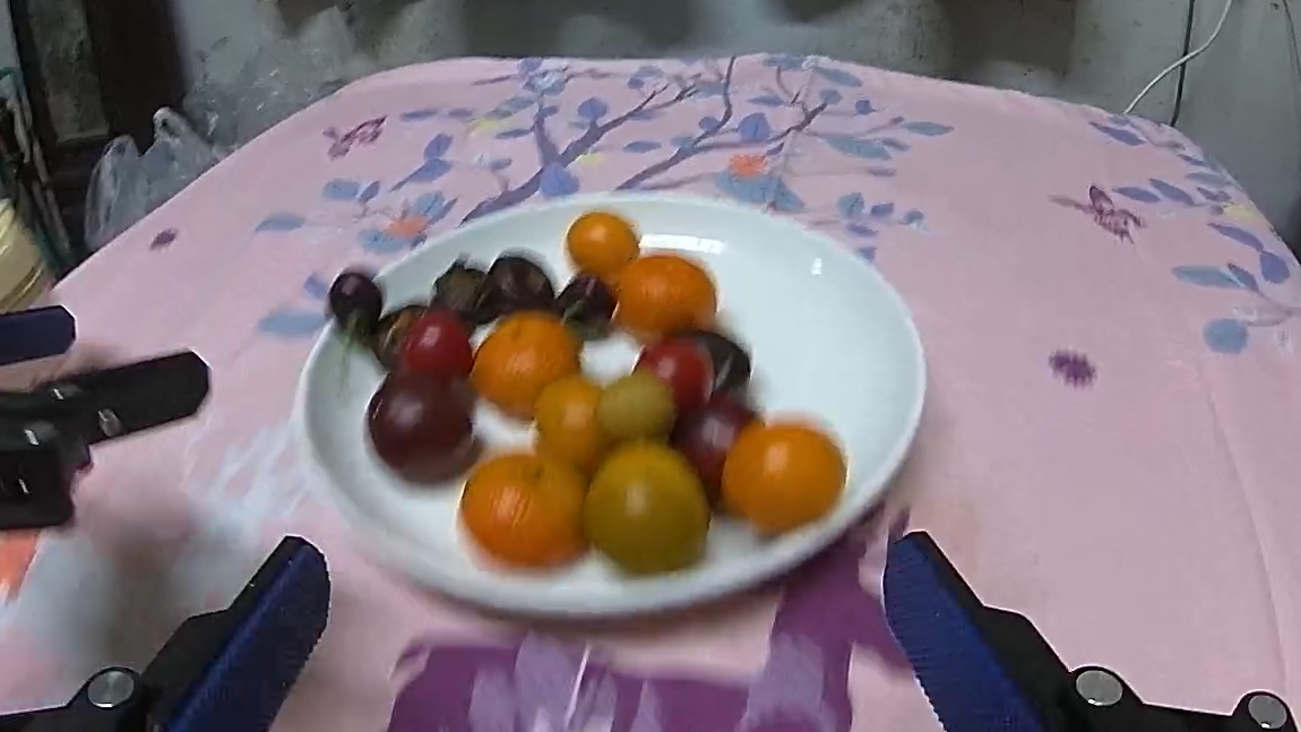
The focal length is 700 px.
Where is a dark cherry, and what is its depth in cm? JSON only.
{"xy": [419, 421], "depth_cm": 24.0}
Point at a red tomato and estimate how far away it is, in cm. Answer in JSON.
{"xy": [682, 364], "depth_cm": 24.3}
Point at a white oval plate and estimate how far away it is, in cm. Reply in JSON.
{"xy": [827, 334], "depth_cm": 29.8}
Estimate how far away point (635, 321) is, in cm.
29.9
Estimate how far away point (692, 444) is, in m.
0.218
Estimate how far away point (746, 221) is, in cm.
35.2
